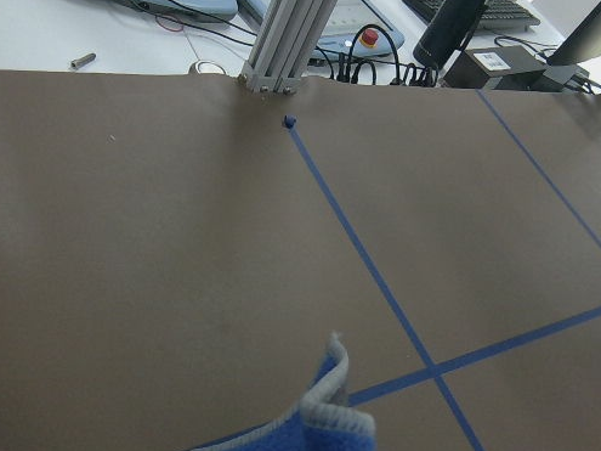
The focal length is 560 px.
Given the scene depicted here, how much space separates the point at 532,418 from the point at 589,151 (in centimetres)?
58.7

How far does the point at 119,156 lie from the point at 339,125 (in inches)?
11.10

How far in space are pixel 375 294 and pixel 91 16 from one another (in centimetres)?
59.0

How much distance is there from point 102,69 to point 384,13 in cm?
67.4

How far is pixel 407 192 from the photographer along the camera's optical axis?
2.189 feet

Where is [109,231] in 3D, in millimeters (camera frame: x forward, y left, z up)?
(468, 158, -5)

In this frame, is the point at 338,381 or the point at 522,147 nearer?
the point at 338,381

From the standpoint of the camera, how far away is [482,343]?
55.7 cm

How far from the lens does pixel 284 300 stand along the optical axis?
49.4 cm

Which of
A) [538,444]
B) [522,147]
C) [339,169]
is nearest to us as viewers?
[538,444]

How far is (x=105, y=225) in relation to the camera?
0.47 meters

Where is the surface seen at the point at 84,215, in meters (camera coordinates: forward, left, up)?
(0.468, 0.179, 0.008)

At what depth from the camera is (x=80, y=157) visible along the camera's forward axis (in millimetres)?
507

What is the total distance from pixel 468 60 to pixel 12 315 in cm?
95.4

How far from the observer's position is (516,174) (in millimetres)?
799

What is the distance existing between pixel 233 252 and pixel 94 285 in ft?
0.41

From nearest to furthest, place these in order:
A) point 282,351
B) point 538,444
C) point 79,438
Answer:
point 79,438 → point 282,351 → point 538,444

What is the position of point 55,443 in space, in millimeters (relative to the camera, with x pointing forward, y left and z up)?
(350, 154, -137)

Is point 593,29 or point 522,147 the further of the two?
point 593,29

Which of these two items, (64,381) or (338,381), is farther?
(64,381)

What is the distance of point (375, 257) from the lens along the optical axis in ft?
1.89

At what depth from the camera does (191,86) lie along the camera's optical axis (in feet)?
2.07

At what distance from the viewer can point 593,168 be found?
912mm
